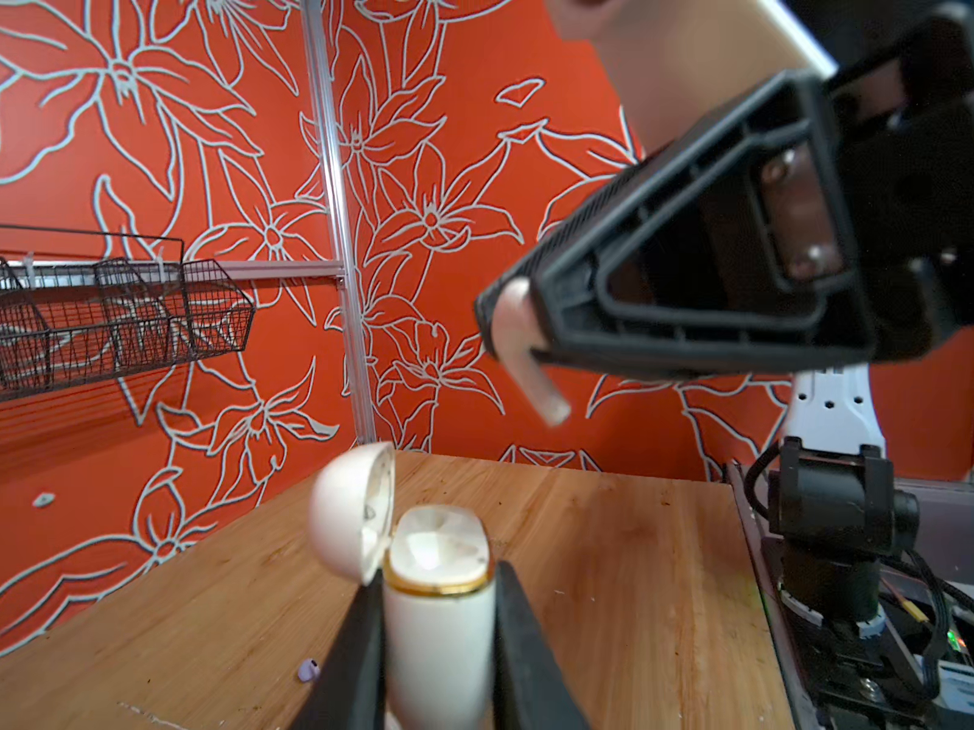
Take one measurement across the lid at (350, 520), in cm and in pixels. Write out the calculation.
Real size ≈ 2.4 cm
Endpoints: (348, 577), (354, 448)
Apparent size = √((354 − 348)² + (577 − 448)²) = 129 px
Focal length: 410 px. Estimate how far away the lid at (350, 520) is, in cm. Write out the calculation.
Depth = focal length × real size ÷ apparent size = 410 × 2.4 ÷ 129 = 7.6 cm
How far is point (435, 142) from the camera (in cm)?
81.7
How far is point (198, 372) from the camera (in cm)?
67.6
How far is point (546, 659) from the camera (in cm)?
6.4
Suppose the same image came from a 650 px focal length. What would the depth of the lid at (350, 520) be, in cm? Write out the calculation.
Depth = focal length × real size ÷ apparent size = 650 × 2.4 ÷ 129 = 12.1 cm
